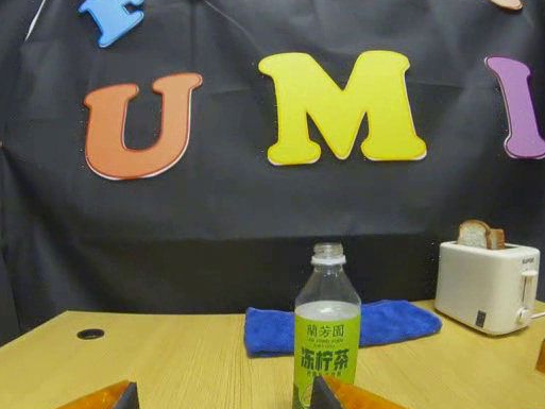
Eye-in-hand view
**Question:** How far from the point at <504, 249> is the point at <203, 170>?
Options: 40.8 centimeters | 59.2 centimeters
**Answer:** 59.2 centimeters

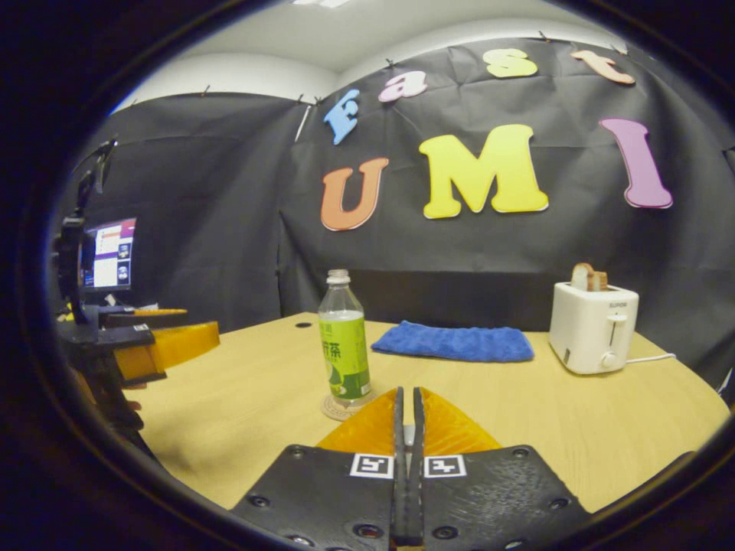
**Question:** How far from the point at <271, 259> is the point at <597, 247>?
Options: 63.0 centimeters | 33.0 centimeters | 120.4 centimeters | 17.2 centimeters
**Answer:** 120.4 centimeters

